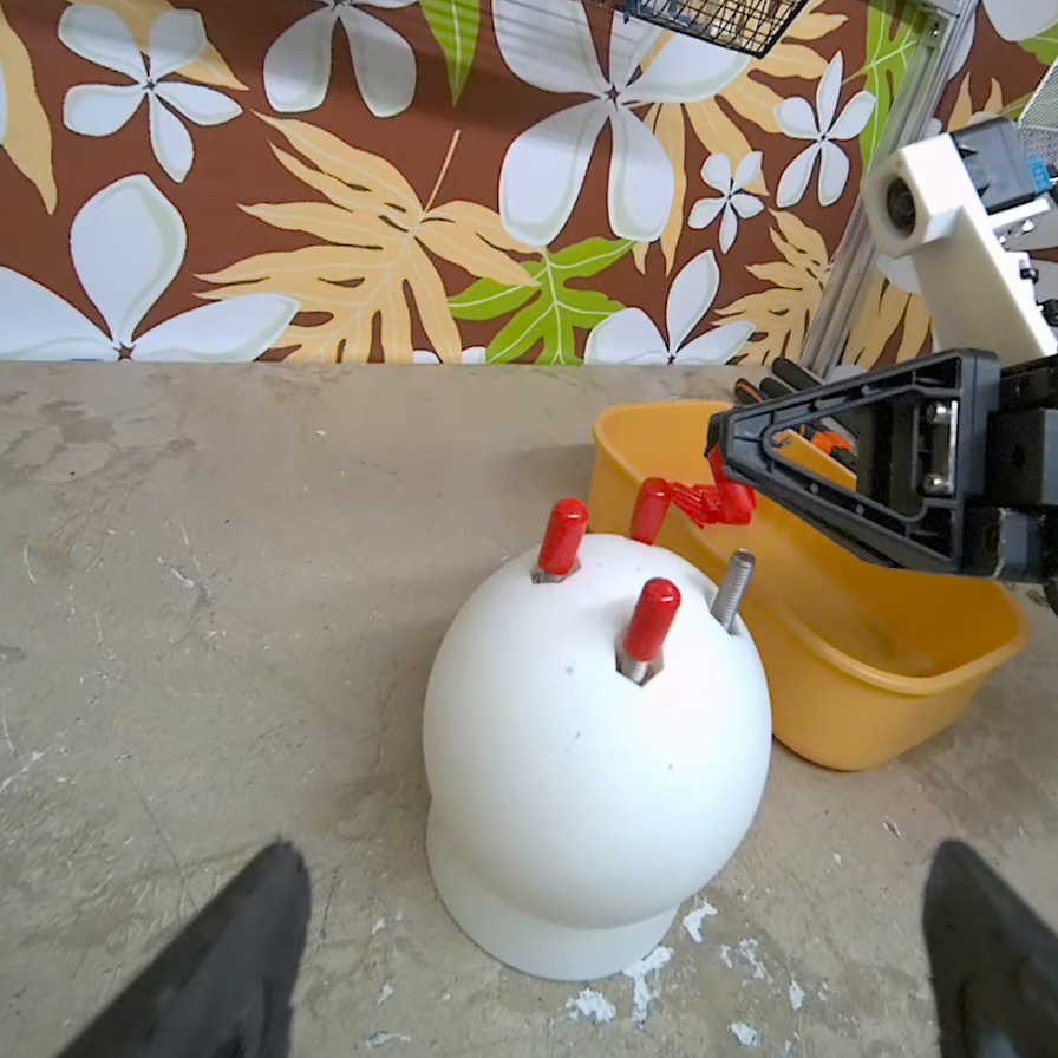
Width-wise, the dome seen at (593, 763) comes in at 10.5 centimeters.
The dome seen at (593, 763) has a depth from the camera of 21.9 centimeters.
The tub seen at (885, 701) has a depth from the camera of 33.9 centimeters.
